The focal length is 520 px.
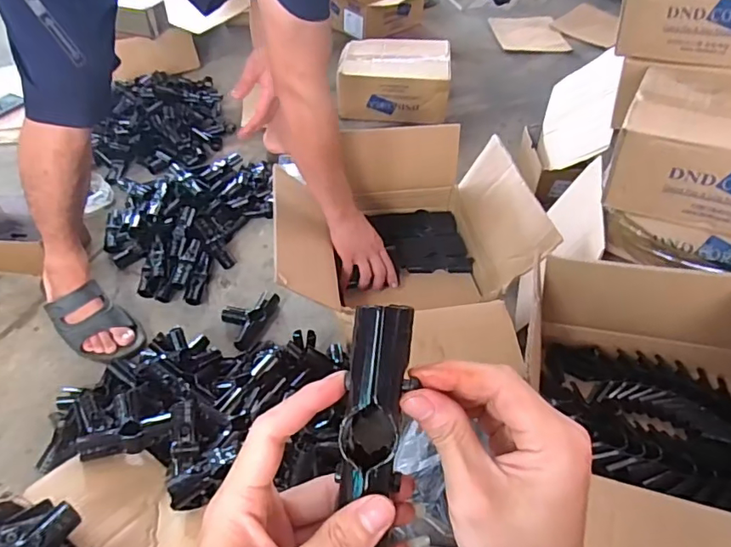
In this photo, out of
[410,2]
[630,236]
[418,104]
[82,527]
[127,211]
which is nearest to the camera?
[82,527]

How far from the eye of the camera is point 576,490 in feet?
0.783

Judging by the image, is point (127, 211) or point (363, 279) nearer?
point (363, 279)

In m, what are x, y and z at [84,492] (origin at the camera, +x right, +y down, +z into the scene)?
(-0.352, 0.275, 0.654)

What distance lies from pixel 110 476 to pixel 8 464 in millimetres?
275

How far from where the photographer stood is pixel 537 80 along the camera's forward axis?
1.780 m

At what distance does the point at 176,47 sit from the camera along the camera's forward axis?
173.8 centimetres

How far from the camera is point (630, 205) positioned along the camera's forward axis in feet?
2.815

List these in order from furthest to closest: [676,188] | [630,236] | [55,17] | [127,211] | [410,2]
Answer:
1. [410,2]
2. [127,211]
3. [630,236]
4. [676,188]
5. [55,17]

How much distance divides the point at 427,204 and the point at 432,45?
29.16 inches

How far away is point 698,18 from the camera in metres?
0.926

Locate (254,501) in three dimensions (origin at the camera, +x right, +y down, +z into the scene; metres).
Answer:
(-0.053, 0.110, 0.251)

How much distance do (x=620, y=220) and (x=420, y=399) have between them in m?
0.781

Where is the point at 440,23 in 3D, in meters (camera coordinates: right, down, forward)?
(0.313, -1.043, 2.173)

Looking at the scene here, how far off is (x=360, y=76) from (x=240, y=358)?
969 mm

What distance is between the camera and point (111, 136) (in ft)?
4.526

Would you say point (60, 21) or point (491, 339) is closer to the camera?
point (60, 21)

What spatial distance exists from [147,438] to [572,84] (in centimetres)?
123.5

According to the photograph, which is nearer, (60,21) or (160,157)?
(60,21)

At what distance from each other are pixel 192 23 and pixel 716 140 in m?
1.569

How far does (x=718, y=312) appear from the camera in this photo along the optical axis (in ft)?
2.457

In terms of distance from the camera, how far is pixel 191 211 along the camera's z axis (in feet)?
3.892

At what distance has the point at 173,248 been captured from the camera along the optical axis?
1120 millimetres
